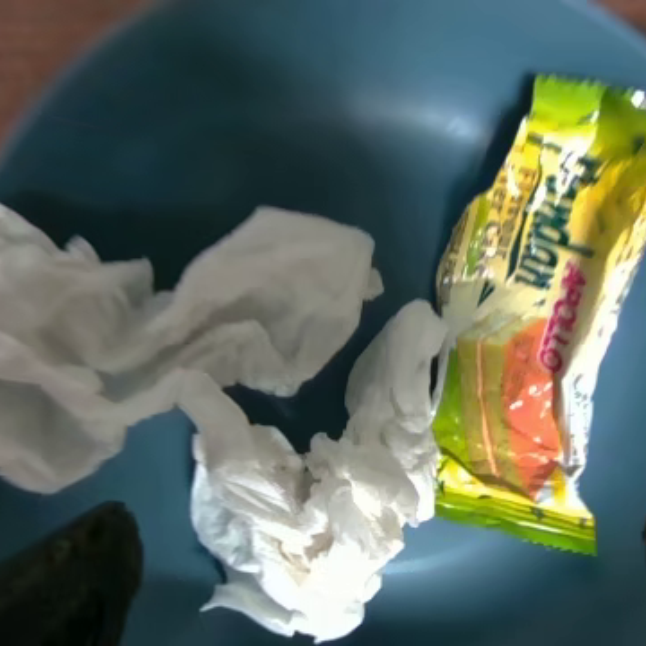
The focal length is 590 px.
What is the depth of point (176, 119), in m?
0.145
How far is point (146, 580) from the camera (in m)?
0.146
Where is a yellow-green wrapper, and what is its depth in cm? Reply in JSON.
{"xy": [551, 232], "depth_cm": 16.9}
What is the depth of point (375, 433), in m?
0.148
